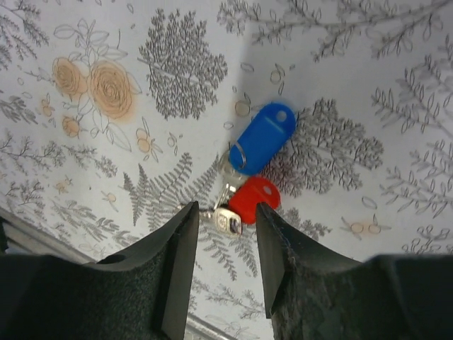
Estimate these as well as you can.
Which way, and how far, should the hand shift sideways to be centered on the red key at (257, 190)?
right 1.7 centimetres
Q: how far are the fingertips from the blue key at (272, 127)?
~5.0 centimetres
how far is the red key at (257, 190) in front of gripper along the direction its pointing
~1.7 centimetres
